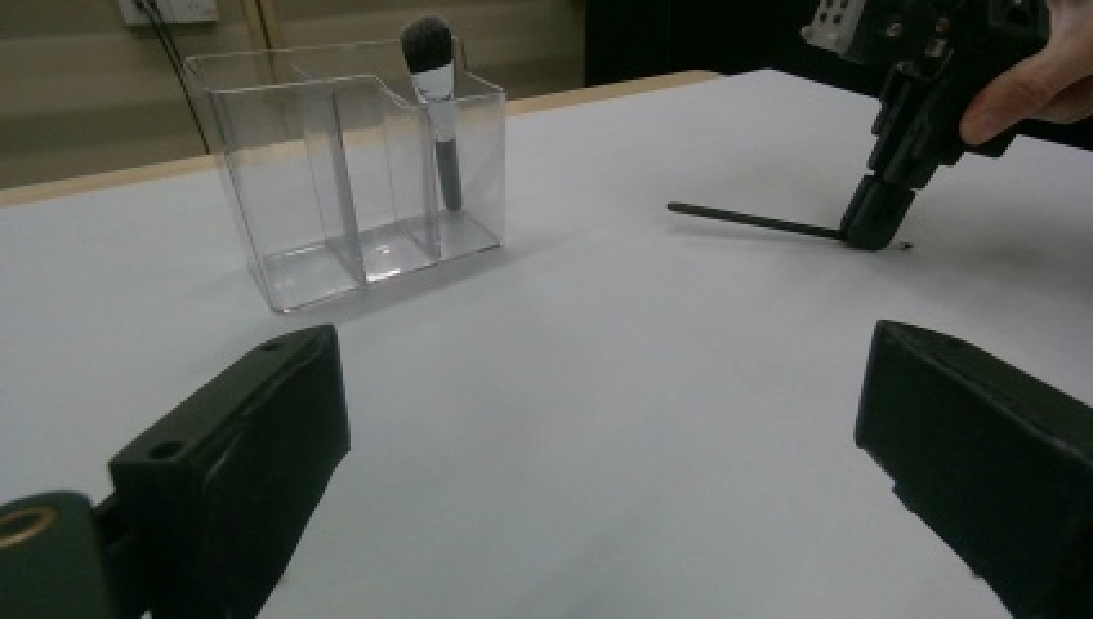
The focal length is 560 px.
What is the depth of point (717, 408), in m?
0.225
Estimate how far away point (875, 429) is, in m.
0.087
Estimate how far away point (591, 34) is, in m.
1.411
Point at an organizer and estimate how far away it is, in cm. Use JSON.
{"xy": [315, 125], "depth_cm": 22.3}
